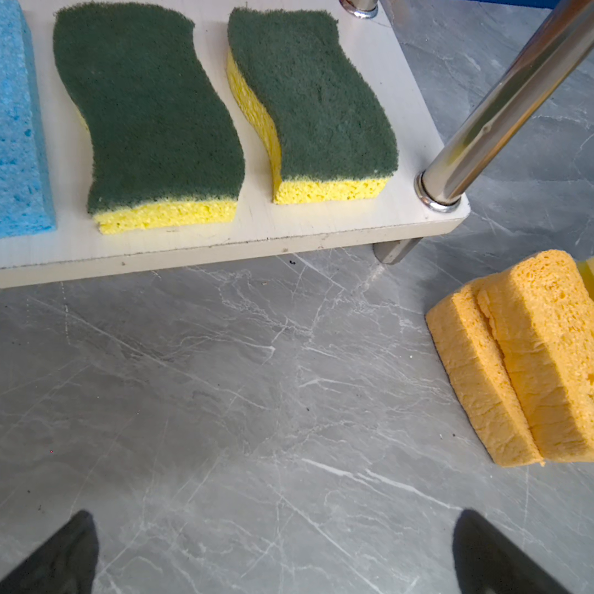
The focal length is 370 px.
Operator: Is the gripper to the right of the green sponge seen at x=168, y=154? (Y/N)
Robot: Y
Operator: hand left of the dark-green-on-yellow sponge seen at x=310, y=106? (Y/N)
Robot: Y
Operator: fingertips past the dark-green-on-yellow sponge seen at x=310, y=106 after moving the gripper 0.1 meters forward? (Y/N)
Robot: N
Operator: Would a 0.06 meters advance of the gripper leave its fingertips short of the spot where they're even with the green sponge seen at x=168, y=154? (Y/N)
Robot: Y
